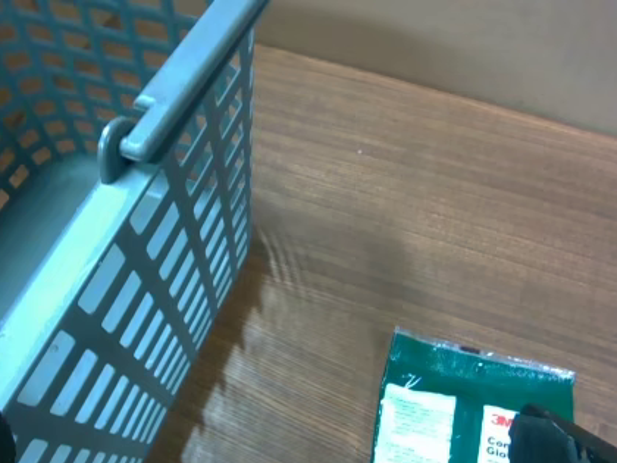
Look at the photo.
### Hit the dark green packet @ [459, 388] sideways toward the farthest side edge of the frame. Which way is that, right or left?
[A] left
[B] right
[A] left

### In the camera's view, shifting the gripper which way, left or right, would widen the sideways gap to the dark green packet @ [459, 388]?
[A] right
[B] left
[B] left

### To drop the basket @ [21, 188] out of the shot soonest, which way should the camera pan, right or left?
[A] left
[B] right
[B] right

